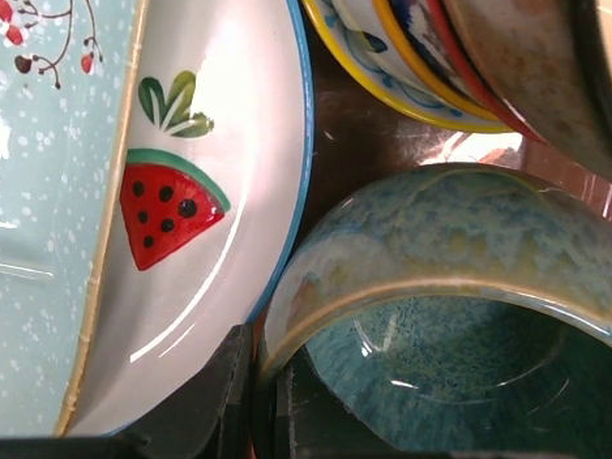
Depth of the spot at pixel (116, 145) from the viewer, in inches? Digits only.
4.8
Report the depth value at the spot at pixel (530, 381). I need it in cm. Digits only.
15.3
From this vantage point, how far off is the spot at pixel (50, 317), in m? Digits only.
0.136
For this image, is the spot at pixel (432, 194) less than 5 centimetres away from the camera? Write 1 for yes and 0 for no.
0
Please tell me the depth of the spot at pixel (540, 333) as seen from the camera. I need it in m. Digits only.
0.153
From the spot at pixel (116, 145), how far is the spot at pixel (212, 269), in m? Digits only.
0.049
